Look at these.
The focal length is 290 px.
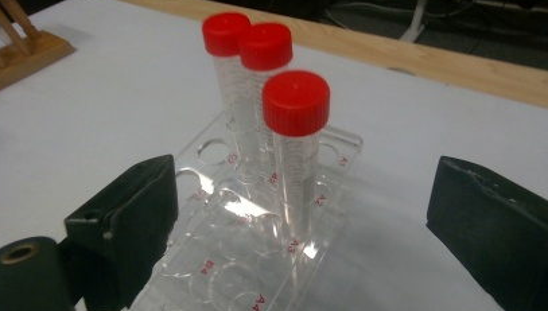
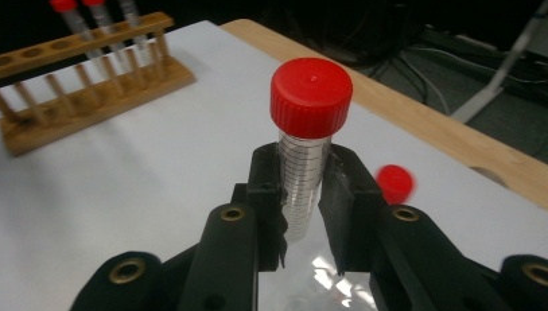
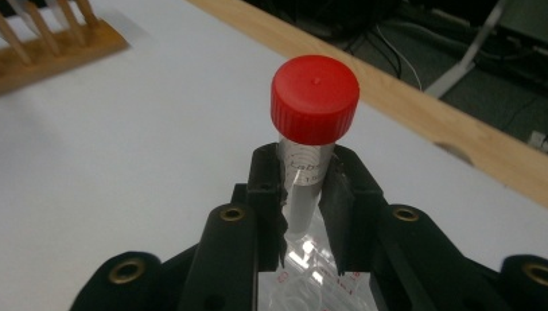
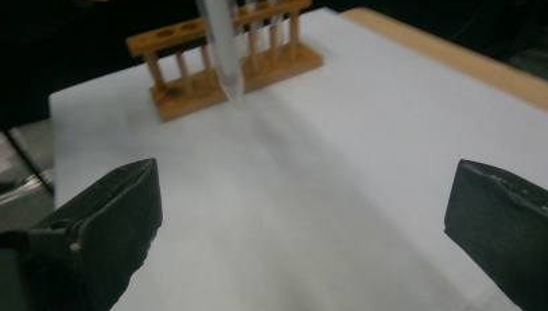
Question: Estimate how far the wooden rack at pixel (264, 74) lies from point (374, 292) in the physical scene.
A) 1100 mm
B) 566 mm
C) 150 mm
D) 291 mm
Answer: D)

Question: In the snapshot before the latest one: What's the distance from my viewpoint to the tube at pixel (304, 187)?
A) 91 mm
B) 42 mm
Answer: A)

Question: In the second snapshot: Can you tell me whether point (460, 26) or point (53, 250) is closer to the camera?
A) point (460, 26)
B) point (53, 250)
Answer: B)

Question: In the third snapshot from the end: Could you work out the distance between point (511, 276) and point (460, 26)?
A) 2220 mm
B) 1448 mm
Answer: A)

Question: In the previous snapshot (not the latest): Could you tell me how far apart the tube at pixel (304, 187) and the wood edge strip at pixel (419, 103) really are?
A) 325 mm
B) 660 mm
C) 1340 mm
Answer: A)

